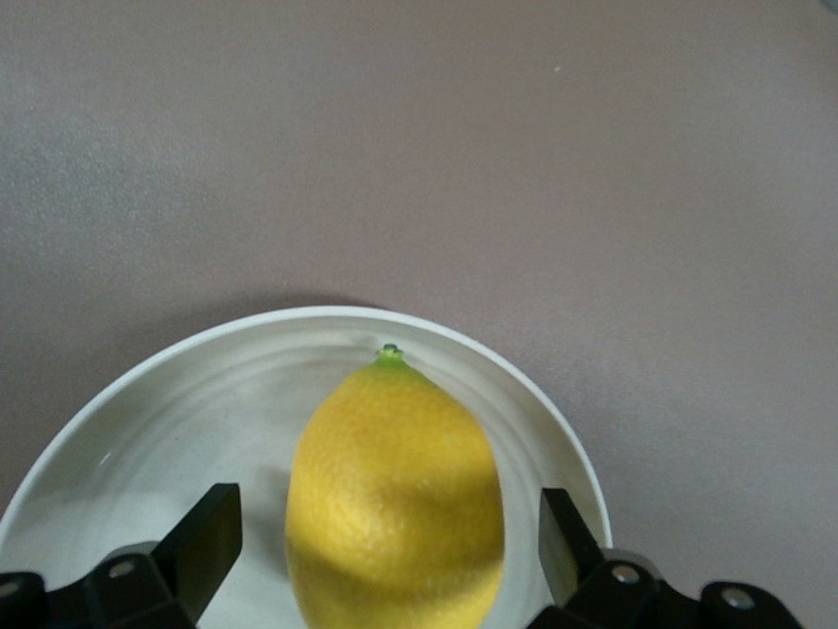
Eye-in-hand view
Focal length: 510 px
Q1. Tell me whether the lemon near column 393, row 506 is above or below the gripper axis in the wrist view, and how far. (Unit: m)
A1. up 0.020 m

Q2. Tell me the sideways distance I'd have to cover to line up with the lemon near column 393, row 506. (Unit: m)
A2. right 0.003 m

